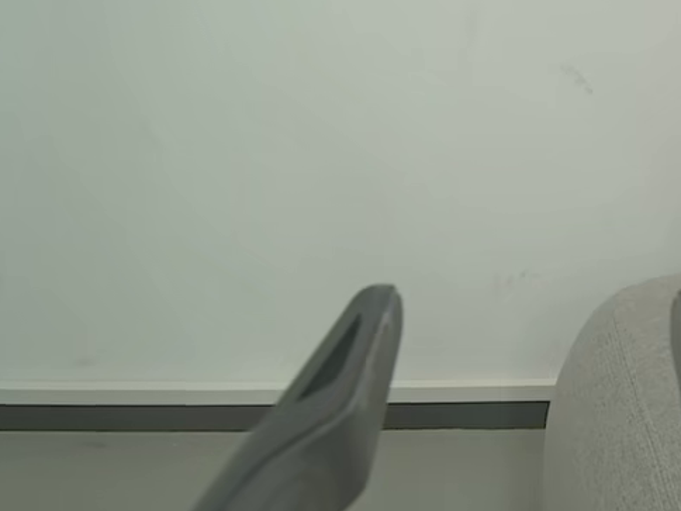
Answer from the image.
(1) Who is nearer to the camera, the point at column 570, row 323 or the point at column 671, row 48?
Solution: the point at column 671, row 48
(2) Distance of the point at column 97, row 431 from the lens? No need to be exact. Say it as you would aloud.
Solution: thirty-seven inches
(3) Pick the nearer of the point at column 145, row 496 and the point at column 132, row 30.
Solution: the point at column 132, row 30
